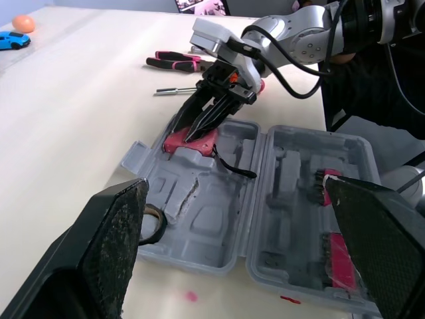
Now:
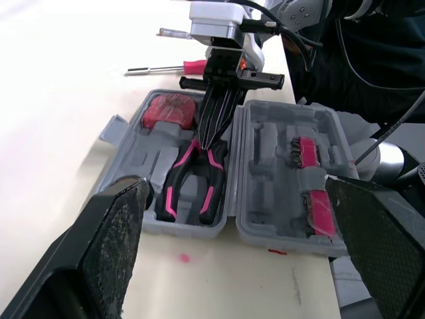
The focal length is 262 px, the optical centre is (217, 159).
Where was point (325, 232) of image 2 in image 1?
[343, 285]
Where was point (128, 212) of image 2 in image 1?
on the gripper
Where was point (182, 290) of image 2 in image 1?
out of view
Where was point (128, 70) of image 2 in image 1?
[157, 91]
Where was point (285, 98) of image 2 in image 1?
[314, 121]
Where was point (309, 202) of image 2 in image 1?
[328, 247]
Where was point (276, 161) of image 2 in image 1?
[297, 194]
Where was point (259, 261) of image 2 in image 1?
[269, 308]
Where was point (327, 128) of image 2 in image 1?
[357, 159]
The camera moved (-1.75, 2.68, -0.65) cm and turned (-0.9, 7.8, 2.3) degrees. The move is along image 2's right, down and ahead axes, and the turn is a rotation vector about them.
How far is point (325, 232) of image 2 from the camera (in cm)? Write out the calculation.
In image 1: (343, 285)
Lens distortion: small
Without the rotation = (343, 285) rotated by (0.9, -7.8, -2.3) degrees = (305, 269)
Disparity in y = 269 - 232 = 37 px
Pixels from centre = 269 - 159 = 110 px
Depth = (focal length · move down - pixels from centre · move ahead) / disparity = (262 · 2.68 - 110 · (-0.65)) / 37 = (702.16 - (-71.5)) / 37 = 773.66 / 37 = 20.9 cm
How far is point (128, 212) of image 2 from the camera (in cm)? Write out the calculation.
In image 1: it moves with the camera, so can't triangulate
Estimated depth ≈ 7.8 cm
